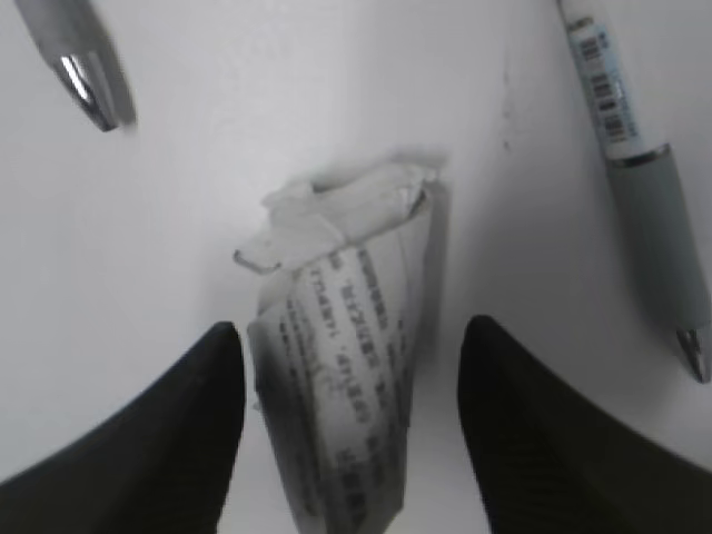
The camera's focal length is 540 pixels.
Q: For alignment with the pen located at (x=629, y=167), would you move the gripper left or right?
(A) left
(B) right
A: B
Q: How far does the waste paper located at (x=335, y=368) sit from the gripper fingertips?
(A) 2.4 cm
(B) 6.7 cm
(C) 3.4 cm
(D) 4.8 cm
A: C
